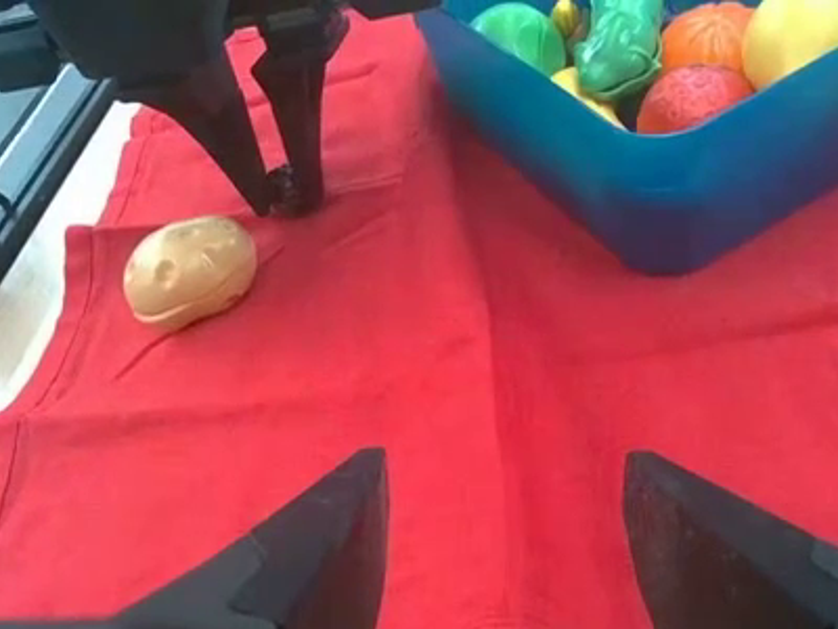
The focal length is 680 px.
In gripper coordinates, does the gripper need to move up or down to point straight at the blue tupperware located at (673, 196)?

Up.

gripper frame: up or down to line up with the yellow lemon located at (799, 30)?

Up.

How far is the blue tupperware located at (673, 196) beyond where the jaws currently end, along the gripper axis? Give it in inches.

4.8 inches.

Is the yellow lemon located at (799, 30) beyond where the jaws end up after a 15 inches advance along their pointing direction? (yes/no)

No.

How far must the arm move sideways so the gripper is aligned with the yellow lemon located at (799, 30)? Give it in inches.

4.2 inches right.

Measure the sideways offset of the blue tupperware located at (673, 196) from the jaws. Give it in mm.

59 millimeters right.

